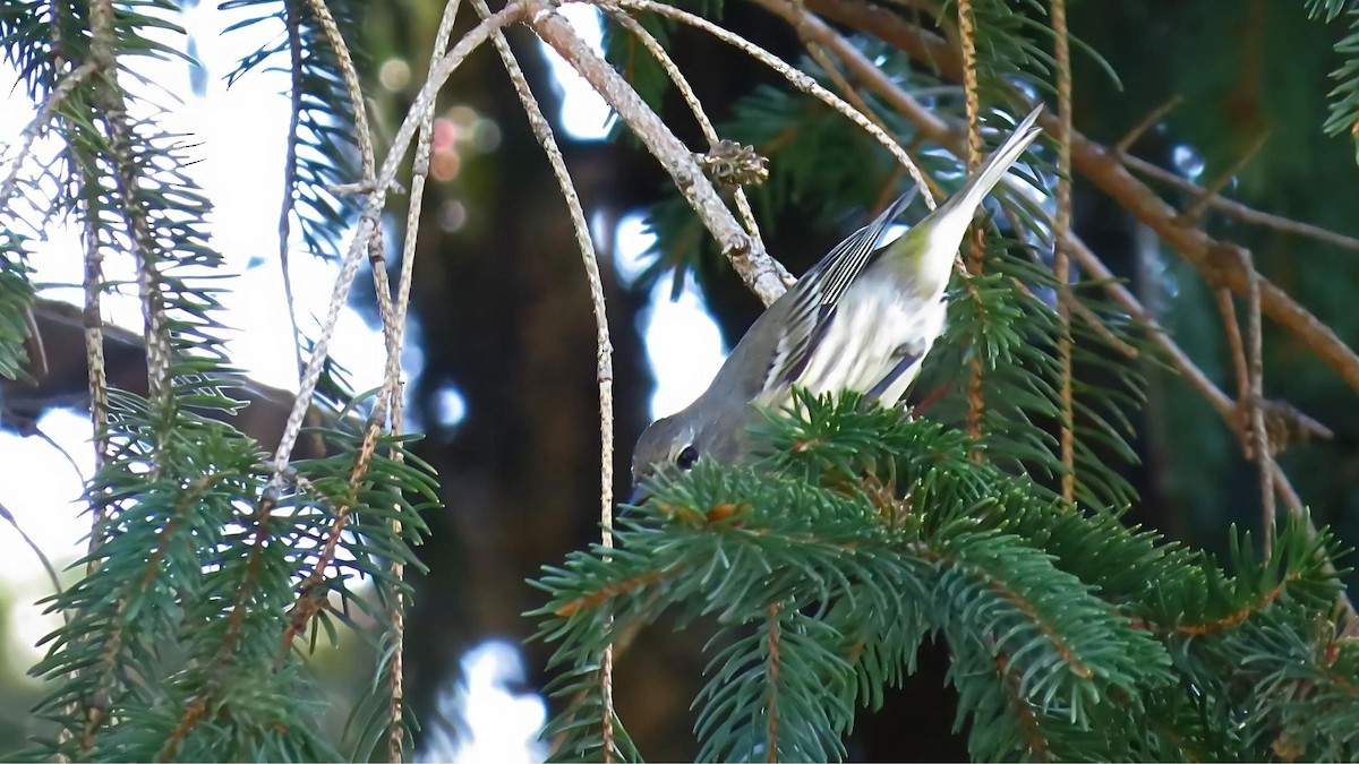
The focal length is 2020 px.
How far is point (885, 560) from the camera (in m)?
0.344
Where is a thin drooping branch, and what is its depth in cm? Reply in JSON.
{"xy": [1207, 392], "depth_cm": 51.1}
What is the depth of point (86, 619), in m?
0.350
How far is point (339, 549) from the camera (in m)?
0.358
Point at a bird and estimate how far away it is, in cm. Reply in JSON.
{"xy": [836, 326], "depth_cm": 52.2}
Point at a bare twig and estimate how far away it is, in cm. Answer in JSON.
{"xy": [1258, 403], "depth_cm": 48.1}
